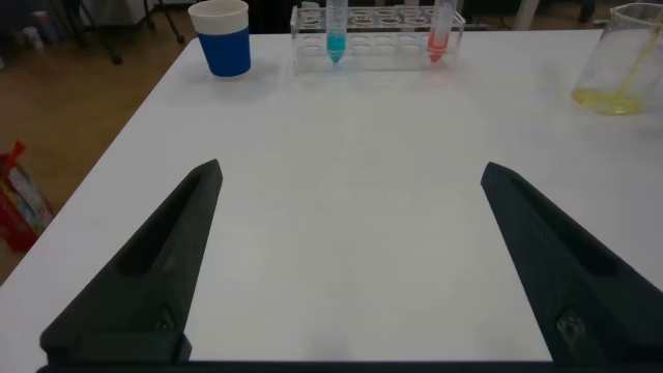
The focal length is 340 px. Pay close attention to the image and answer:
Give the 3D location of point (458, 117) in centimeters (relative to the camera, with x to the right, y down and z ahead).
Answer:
(16.2, -8.3, 40.7)

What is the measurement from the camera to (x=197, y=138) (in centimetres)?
38.1

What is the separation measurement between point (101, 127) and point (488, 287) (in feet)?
6.420

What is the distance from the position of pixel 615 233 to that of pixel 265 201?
30.2 cm

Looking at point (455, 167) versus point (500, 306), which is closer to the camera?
point (500, 306)

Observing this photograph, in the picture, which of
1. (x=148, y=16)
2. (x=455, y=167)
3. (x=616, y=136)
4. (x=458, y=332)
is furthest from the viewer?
(x=148, y=16)

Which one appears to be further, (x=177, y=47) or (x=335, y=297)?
(x=177, y=47)

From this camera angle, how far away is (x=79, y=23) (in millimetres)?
2544

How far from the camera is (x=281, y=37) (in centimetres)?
59.5

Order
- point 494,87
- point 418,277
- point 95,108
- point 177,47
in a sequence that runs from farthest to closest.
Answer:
point 177,47 > point 95,108 > point 494,87 > point 418,277

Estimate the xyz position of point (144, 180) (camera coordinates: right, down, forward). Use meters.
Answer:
(-0.181, -0.005, 0.331)

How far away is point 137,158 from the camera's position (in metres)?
0.357

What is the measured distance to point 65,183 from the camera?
1.393 metres

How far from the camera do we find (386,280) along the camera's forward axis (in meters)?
0.250

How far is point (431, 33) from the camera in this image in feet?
1.548

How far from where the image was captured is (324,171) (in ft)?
1.111

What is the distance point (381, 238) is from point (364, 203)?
42mm

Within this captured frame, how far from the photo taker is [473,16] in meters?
2.812

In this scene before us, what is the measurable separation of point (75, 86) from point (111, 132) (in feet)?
2.221

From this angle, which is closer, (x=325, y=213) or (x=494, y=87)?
(x=325, y=213)

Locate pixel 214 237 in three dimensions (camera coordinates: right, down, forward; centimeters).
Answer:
(-9.3, 4.4, 28.0)

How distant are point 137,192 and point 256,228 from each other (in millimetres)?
130

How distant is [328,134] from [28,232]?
1204 millimetres
